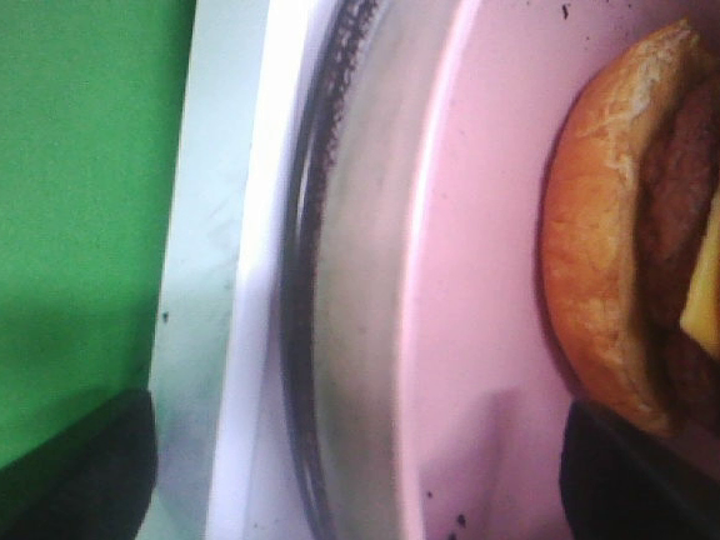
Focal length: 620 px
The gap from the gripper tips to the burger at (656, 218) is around 8 centimeters.
